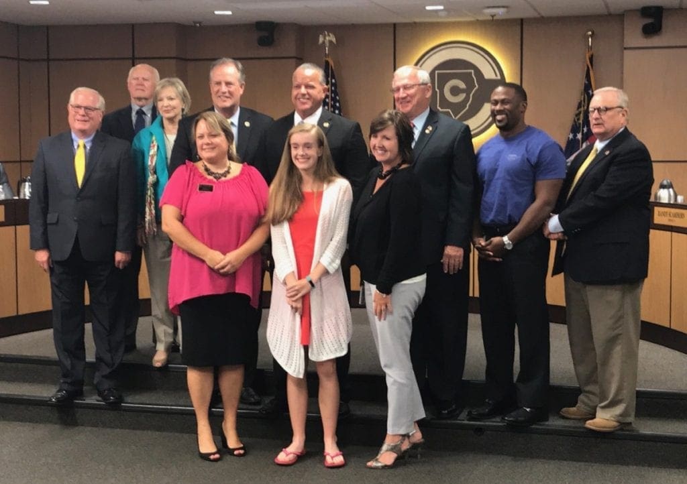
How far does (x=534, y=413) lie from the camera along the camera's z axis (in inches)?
168

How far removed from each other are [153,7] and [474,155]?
4.39 metres

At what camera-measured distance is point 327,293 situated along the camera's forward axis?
4.08 m

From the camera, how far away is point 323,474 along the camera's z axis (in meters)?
4.06

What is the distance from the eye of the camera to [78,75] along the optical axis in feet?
29.5

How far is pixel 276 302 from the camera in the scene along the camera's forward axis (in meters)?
4.12

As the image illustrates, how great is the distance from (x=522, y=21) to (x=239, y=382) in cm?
546

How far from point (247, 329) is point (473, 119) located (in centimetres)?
489

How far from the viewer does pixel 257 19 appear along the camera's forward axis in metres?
8.58

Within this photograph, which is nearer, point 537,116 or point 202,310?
point 202,310

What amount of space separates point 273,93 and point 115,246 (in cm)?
445

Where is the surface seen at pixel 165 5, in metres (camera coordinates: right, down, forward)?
(-1.48, -1.97, 7.64)

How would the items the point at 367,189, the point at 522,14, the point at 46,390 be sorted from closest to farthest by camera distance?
1. the point at 367,189
2. the point at 46,390
3. the point at 522,14

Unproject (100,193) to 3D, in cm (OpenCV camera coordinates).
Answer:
(-122, -24, 462)

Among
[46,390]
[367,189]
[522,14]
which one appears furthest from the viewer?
[522,14]

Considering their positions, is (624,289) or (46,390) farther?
(46,390)

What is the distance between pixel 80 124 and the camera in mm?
4621

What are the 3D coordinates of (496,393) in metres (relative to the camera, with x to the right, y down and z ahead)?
(0.73, 0.73, 4.41)

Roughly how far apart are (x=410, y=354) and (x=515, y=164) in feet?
3.32

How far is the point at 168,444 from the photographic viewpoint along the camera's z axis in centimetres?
455

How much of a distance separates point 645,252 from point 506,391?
929 millimetres

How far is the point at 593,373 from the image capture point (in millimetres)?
4359
